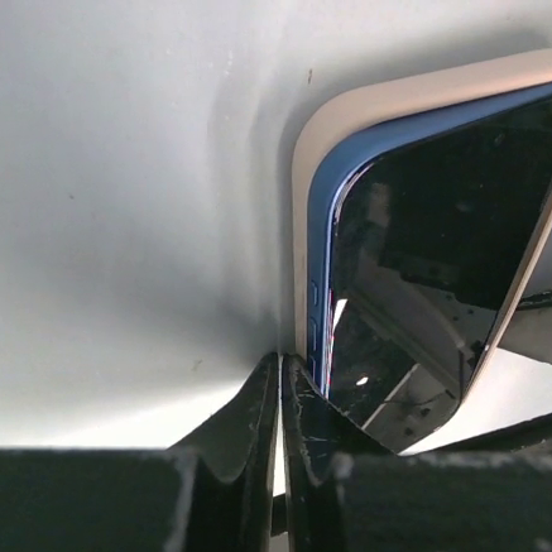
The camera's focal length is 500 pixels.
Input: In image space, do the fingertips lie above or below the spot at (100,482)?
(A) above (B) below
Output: (A) above
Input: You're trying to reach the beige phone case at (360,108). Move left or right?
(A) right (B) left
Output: (A) right
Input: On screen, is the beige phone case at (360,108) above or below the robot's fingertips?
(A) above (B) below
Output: (A) above
